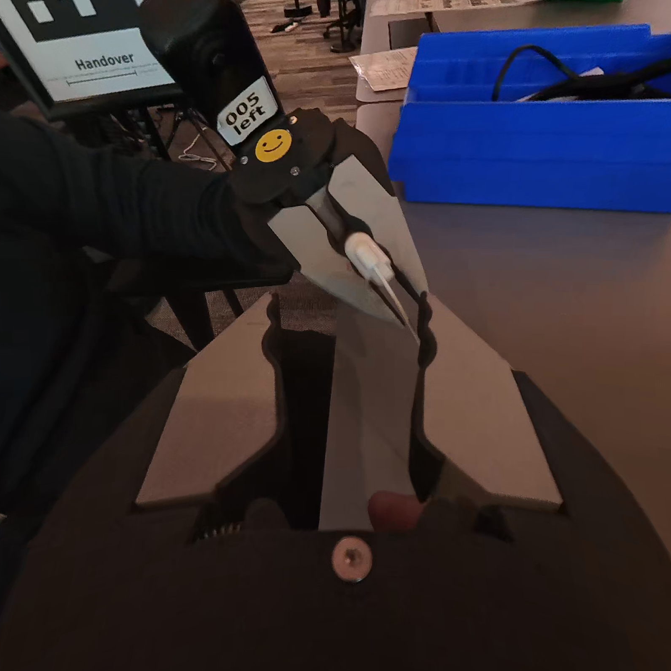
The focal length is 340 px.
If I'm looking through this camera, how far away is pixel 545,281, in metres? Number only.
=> 0.282
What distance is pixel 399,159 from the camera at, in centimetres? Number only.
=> 32.2
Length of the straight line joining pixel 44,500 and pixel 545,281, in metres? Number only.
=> 0.398
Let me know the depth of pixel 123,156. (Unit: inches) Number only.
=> 14.1
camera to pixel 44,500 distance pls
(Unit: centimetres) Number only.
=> 22.6
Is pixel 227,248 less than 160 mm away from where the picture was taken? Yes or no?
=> no
